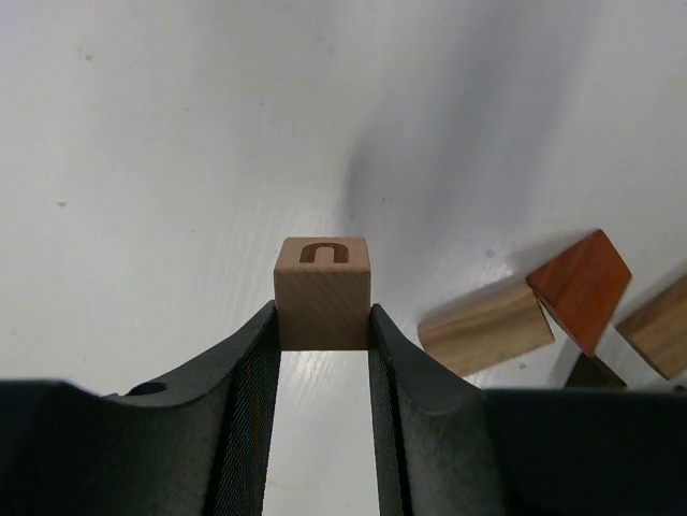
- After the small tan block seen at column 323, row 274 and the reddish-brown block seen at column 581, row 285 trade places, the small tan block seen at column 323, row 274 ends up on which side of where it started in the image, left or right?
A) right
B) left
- A
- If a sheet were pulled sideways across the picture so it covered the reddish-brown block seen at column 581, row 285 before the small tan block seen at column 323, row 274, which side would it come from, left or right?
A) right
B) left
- A
